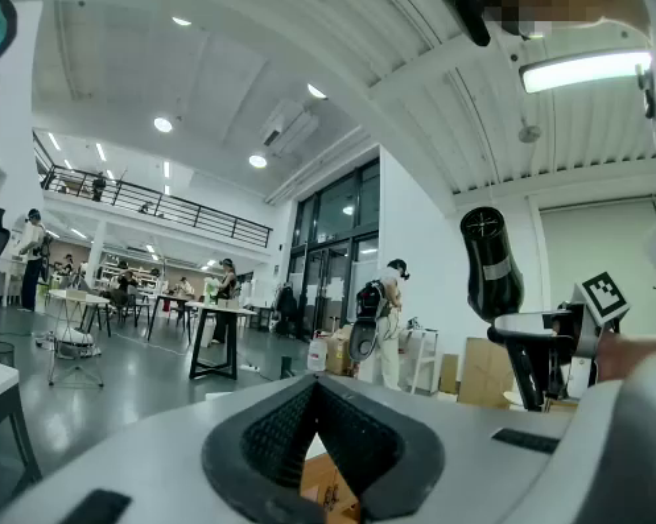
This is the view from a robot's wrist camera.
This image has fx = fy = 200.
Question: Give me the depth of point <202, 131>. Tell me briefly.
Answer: Depth: 475 centimetres.

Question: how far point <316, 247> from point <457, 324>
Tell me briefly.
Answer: Roughly 388 centimetres in a straight line.

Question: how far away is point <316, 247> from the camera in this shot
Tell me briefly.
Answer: Somewhere near 537 centimetres.

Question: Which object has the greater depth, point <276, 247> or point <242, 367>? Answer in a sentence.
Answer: That would be point <276, 247>.

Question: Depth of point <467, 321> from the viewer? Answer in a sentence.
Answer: The depth is 217 centimetres.

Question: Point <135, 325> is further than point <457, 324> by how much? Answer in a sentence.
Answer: That's about 46 centimetres.

